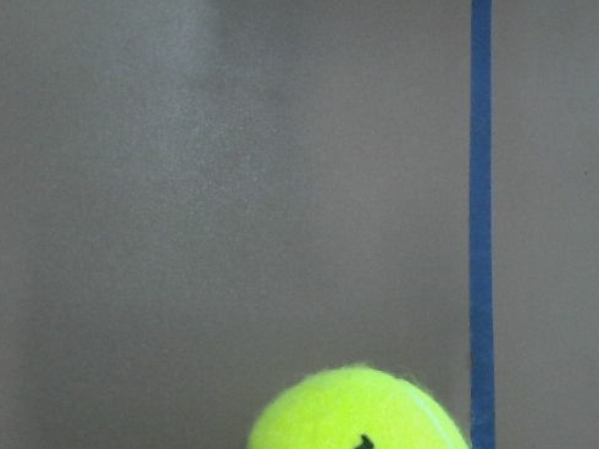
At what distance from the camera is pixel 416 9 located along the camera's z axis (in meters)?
0.249

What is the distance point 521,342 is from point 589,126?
0.358ft

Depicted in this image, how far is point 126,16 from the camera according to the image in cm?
21.8

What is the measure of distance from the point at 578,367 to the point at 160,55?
0.206m

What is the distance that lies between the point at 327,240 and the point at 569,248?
107 millimetres

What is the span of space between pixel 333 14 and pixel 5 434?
7.72 inches

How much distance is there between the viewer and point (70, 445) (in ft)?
0.585

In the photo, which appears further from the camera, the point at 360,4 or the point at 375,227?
the point at 360,4

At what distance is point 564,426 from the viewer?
21.5 centimetres

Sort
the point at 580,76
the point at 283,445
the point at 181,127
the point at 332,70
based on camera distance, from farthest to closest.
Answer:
the point at 580,76 > the point at 332,70 > the point at 181,127 > the point at 283,445

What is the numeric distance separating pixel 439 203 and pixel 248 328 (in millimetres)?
93

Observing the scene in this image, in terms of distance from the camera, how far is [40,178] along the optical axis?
19.6 centimetres

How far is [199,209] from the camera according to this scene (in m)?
0.206

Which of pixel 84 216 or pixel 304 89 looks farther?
pixel 304 89

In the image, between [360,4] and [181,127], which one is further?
[360,4]

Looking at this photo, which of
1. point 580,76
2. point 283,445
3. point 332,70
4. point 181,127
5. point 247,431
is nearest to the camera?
point 283,445

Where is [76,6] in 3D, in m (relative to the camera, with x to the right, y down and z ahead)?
(-0.083, -0.082, 0.214)

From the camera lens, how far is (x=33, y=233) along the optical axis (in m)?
0.191

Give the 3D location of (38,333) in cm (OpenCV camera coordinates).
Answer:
(-8.3, 3.5, 18.4)

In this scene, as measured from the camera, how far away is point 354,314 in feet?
0.684

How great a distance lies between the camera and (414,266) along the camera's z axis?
21.8 cm

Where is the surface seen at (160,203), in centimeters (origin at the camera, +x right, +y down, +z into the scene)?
(-4.9, -0.8, 20.3)

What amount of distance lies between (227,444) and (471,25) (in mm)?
204
